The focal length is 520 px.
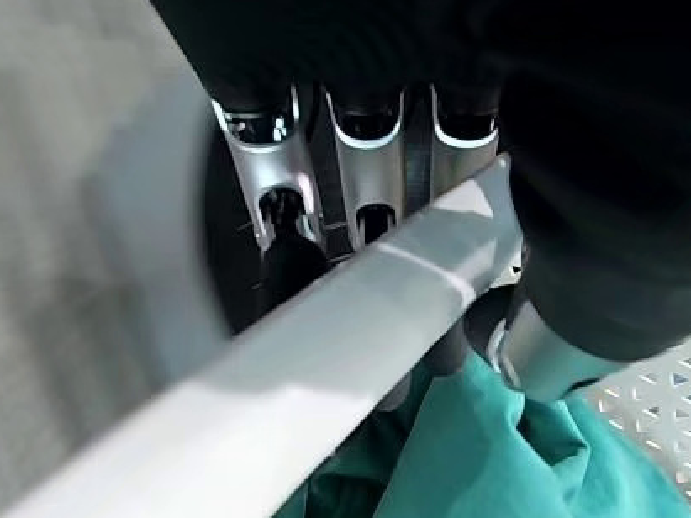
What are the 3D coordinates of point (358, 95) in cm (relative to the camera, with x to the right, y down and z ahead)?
(0.3, -2.8, 9.4)

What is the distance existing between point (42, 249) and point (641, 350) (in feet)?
2.33

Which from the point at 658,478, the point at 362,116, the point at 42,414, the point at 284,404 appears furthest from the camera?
the point at 42,414

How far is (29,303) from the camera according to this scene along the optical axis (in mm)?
639

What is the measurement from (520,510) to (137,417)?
0.336 feet

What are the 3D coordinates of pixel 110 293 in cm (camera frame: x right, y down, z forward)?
(-28.3, 4.5, 70.3)

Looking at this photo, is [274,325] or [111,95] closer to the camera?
[274,325]

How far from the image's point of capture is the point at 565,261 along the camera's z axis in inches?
2.58

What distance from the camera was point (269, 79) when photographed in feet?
0.29

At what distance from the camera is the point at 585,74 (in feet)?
0.16

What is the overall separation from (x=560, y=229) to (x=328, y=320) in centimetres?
4.3

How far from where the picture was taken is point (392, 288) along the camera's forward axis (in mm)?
95

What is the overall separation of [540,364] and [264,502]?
56 millimetres

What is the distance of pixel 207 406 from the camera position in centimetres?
8.1

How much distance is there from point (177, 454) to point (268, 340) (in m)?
0.02

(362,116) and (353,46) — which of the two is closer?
(353,46)

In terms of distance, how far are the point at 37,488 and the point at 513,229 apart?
92 millimetres

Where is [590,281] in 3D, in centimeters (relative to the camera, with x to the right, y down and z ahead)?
(3.2, 0.3, 6.4)

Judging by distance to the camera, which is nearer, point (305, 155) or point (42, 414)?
point (305, 155)

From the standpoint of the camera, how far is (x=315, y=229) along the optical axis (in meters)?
0.13

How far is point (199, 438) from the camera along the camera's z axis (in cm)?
7.8

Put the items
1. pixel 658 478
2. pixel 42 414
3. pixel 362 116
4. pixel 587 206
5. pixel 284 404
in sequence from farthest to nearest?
1. pixel 42 414
2. pixel 658 478
3. pixel 362 116
4. pixel 284 404
5. pixel 587 206

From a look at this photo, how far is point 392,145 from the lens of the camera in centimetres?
11.6
